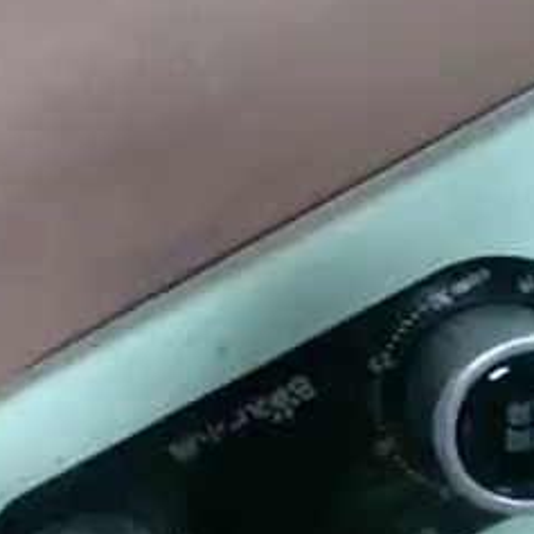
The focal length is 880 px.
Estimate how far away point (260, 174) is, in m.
0.206
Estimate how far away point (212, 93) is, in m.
0.202
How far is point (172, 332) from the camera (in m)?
0.159
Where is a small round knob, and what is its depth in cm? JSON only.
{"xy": [514, 402], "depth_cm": 14.1}
